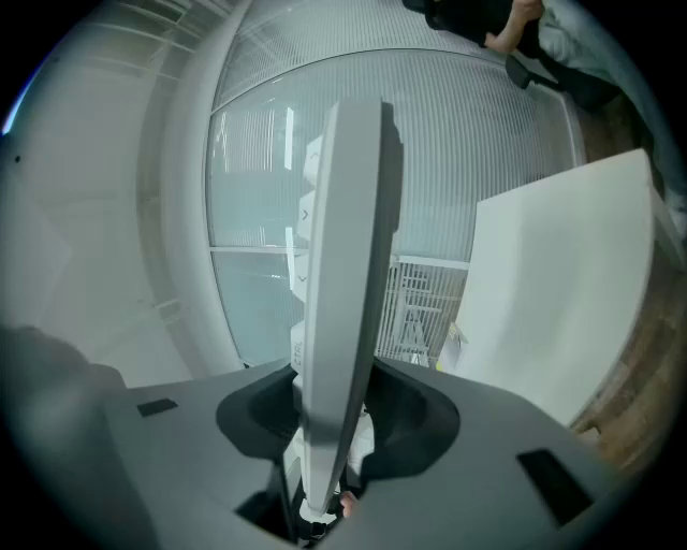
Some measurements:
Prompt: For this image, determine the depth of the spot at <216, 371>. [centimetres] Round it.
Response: ~62 centimetres.

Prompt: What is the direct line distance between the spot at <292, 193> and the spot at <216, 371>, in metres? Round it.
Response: ~0.89 metres.

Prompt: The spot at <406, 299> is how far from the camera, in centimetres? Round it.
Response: ~41 centimetres.

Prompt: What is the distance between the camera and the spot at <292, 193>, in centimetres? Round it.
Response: ~40 centimetres.

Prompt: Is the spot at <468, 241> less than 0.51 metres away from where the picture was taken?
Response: Yes.

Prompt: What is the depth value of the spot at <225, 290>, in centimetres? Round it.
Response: ~50 centimetres.

